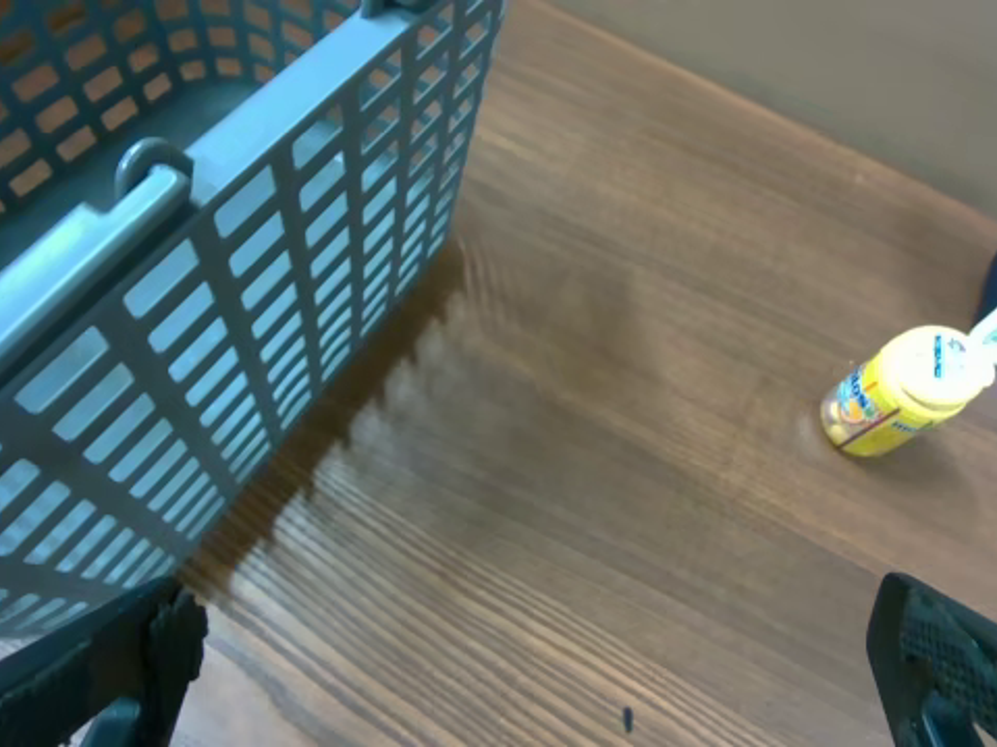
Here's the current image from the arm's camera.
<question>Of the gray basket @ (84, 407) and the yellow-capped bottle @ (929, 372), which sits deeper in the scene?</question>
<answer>The yellow-capped bottle.</answer>
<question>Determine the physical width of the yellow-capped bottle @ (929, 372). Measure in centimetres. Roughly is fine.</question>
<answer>5 centimetres.</answer>
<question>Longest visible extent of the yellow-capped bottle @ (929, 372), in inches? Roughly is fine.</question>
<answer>4 inches.</answer>
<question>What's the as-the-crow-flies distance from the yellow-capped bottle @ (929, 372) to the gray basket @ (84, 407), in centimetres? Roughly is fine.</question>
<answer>42 centimetres.</answer>
